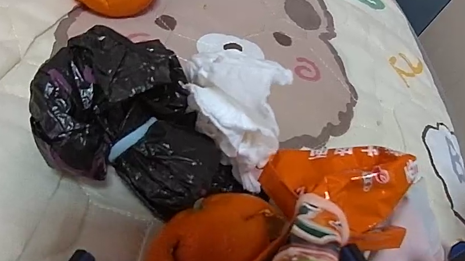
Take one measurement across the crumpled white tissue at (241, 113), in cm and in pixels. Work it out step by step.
Actual size ≈ 3.6 cm
Edge pixels: (188, 102), (277, 121)
Apparent size = √((277 - 188)² + (121 - 102)²) = 91 px
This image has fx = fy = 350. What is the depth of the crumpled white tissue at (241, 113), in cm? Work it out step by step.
Distance = focal length · actual size / apparent size = 350 · 3.6 / 91 = 13.8 cm
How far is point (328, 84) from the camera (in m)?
0.243
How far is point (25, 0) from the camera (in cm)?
19.3
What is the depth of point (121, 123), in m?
0.141
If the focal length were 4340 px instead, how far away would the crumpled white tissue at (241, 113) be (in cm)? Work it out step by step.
Distance = focal length · actual size / apparent size = 4340 · 3.6 / 91 = 171.7 cm
